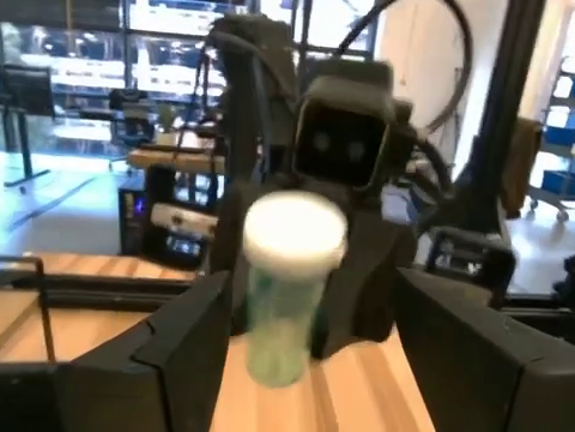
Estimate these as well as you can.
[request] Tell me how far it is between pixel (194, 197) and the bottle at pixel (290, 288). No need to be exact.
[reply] 120 mm
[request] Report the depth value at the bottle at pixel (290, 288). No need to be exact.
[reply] 106 mm
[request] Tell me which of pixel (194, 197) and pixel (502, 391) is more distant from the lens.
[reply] pixel (194, 197)
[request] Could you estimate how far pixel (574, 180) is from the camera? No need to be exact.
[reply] 4306 mm
